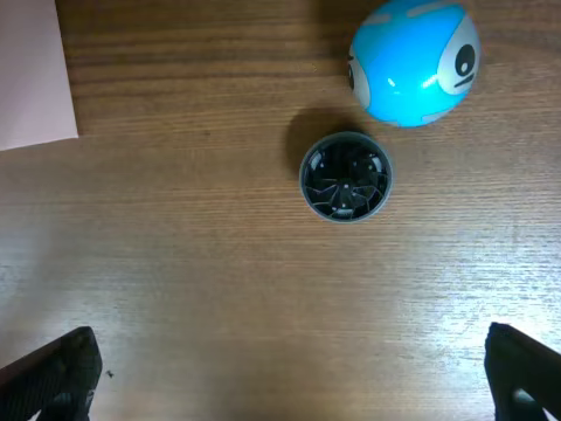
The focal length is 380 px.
- Does the black disc come in narrower than 1.1 inches?
[A] Yes
[B] No
- [B] No
- Which way in the image, up or down, should the robot move the black disc to put it at the blue ball?
[A] down
[B] up
- [B] up
- Does the blue ball need to be pushed right or left to be horizontally centred in the photo?
[A] left
[B] right
- [A] left
